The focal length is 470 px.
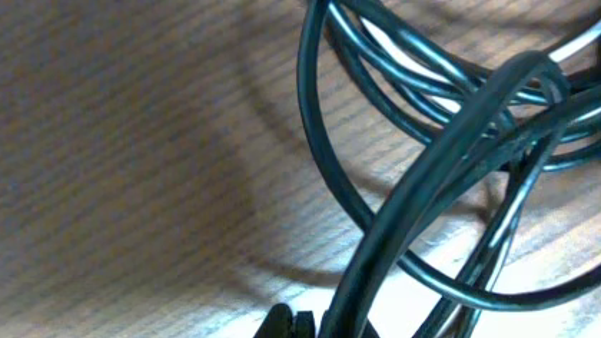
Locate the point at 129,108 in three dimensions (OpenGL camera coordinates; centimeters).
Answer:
(-4.6, 1.7, -12.7)

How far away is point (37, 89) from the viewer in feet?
0.408

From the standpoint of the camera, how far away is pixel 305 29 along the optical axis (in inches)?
4.90

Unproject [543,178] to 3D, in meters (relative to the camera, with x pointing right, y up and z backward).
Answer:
(0.076, -0.003, -0.142)

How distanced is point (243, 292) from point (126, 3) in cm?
8.6

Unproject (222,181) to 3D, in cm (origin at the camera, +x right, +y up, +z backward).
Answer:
(-2.2, -0.3, -13.1)

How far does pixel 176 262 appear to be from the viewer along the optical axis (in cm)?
13.1

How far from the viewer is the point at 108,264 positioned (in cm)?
12.8

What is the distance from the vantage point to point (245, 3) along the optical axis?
0.129m

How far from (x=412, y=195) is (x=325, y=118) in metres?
0.065

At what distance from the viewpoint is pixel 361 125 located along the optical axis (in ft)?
0.442

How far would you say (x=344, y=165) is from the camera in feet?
0.442

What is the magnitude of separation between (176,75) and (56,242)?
2.18 inches

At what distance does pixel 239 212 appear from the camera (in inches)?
5.20

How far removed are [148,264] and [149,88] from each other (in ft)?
0.158

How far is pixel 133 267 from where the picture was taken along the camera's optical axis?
5.09 inches

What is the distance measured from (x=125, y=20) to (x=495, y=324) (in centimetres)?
14.1
